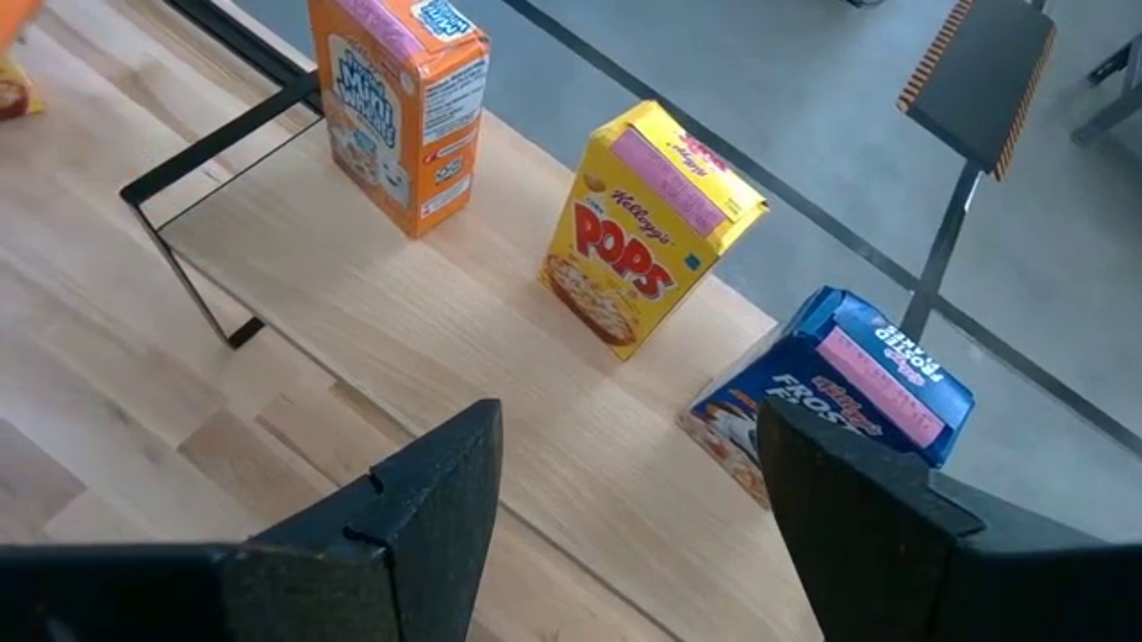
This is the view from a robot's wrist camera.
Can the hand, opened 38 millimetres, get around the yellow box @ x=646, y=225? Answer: No
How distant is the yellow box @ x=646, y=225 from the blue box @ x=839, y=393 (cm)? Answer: 10.4 centimetres
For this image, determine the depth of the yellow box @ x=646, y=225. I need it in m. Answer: 0.251 metres
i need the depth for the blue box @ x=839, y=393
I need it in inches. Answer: 8.9 inches
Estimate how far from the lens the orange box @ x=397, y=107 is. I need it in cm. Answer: 25.4 centimetres
